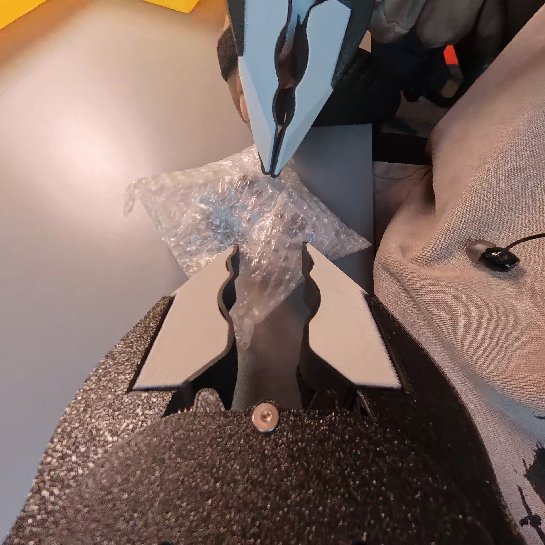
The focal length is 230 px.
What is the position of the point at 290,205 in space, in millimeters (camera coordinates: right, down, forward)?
(13, -47, 161)

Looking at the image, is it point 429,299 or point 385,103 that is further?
point 385,103

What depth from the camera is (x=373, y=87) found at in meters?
0.264

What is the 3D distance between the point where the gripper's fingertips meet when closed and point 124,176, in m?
0.152

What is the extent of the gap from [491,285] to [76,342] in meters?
0.243

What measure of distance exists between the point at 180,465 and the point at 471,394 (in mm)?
142

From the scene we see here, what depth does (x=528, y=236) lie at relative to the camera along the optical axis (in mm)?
115

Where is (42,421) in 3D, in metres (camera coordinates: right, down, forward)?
(-0.128, 0.083, 0.128)

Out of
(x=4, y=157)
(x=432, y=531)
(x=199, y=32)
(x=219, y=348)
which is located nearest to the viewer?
(x=432, y=531)

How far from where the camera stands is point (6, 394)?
5.13 inches

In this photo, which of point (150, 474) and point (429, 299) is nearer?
point (150, 474)

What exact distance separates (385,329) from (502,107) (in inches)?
6.45

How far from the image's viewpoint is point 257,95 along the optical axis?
0.140 m

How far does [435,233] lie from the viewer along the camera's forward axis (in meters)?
0.144

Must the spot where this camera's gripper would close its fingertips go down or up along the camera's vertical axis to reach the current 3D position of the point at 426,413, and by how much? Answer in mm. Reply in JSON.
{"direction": "down", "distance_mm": 49}

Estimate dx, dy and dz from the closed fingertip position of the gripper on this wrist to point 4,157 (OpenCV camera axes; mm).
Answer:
(-221, -81, 36)

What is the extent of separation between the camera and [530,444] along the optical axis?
104mm

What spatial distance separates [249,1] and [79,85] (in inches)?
8.48

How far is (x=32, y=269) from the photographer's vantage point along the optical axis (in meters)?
0.159

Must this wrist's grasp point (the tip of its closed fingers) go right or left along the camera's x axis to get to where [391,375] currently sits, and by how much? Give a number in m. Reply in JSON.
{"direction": "right", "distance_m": 0.034}

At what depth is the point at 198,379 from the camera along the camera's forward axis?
6.4cm

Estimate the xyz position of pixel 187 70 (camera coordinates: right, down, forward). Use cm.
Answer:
(-9.9, -23.4, 26.5)

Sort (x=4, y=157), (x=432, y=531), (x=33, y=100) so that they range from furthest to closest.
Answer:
(x=33, y=100) > (x=4, y=157) > (x=432, y=531)

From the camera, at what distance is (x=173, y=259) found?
0.574ft

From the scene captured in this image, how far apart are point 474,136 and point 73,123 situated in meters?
0.325

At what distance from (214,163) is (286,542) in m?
0.194

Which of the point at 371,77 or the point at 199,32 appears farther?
the point at 199,32
